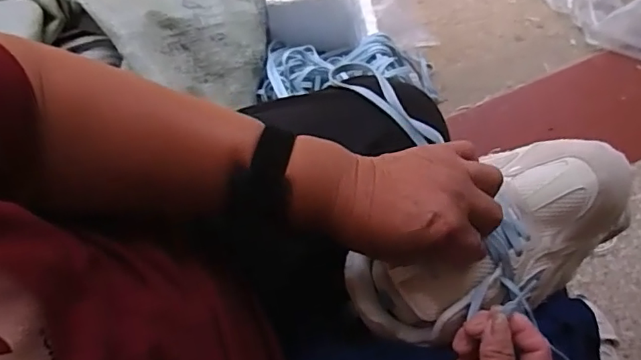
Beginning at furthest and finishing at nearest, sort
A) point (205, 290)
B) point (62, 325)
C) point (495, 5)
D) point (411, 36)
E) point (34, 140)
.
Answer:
point (495, 5)
point (411, 36)
point (205, 290)
point (34, 140)
point (62, 325)

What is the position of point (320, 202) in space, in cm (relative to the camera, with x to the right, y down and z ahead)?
(0.2, 1.5, 33.2)

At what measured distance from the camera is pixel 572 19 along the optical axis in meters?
1.005

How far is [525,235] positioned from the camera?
0.393m

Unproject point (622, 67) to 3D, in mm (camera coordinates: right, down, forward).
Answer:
(556, -204, 933)

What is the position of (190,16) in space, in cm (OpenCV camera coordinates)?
(-18.1, -23.1, 81.2)

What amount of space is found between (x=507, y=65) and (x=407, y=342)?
2.386 feet

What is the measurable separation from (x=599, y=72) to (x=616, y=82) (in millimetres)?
35

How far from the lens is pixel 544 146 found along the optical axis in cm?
42.6

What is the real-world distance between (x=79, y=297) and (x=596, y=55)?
97.6cm

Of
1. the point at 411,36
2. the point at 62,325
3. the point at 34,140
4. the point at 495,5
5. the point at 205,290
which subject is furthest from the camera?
the point at 495,5

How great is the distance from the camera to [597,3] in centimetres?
99.7

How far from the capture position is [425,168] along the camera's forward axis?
0.340 meters

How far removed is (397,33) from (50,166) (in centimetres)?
67.5

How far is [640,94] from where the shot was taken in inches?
36.15

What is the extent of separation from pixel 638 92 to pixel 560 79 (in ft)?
0.473

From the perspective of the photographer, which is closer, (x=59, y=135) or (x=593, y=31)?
(x=59, y=135)

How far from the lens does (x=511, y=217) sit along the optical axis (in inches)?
15.55

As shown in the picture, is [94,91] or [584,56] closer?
[94,91]

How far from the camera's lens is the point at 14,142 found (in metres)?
0.313

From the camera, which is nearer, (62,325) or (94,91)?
(62,325)

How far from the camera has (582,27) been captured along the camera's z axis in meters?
0.992

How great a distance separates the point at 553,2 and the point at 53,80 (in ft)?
3.234
